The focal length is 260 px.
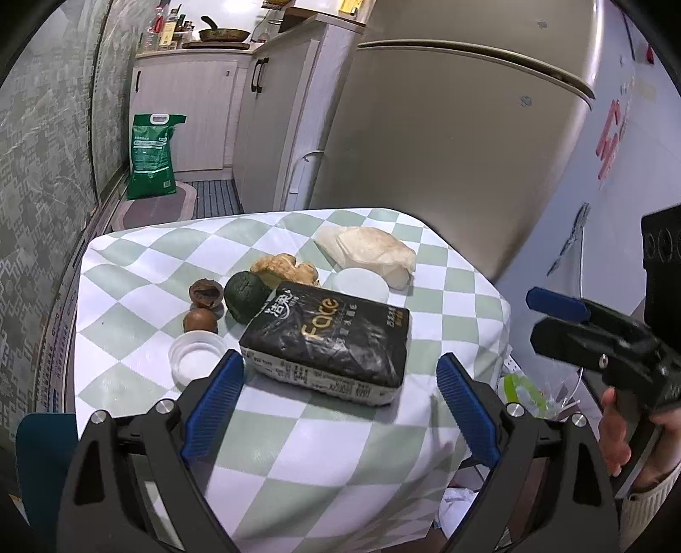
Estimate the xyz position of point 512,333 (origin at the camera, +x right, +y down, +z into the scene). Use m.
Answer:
(0.430, 0.126, 0.532)

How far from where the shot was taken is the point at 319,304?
12.3cm

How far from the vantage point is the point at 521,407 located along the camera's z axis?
0.06 metres

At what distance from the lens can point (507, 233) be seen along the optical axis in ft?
0.65

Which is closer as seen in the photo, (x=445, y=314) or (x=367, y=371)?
(x=367, y=371)

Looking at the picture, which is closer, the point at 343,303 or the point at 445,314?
the point at 343,303

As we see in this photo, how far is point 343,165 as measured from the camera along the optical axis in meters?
0.42

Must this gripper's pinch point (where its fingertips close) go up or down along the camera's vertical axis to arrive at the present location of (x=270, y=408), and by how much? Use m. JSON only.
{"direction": "down", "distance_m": 0.019}

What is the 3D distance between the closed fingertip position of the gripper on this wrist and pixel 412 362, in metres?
0.04

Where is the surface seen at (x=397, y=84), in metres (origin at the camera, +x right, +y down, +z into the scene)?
(0.081, -0.268, 0.273)

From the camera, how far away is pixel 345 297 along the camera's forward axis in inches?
5.08

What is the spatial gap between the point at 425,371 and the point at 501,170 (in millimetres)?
192

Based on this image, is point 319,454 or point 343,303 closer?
point 319,454

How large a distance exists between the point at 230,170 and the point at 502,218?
4.518 feet

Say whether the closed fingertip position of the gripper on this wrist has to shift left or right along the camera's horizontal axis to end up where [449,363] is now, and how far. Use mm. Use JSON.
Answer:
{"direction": "right", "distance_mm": 48}

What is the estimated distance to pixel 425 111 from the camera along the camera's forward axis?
0.808 ft

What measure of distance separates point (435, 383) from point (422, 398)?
0.01m

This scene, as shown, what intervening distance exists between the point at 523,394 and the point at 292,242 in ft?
1.74

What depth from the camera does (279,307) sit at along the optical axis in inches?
4.65

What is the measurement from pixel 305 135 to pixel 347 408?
1.704ft

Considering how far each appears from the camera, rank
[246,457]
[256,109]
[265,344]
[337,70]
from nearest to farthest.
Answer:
1. [246,457]
2. [265,344]
3. [337,70]
4. [256,109]

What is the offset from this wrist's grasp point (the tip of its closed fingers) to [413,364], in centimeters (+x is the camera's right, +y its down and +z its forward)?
(4.1, 0.9, 0.1)

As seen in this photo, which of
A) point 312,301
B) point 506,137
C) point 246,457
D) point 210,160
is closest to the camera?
point 246,457

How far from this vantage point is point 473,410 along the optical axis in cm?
7.2

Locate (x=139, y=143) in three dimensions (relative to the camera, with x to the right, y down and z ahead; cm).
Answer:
(-90.4, -63.2, 80.5)

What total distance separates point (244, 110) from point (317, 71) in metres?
0.72

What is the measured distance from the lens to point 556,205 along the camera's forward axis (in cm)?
17.8
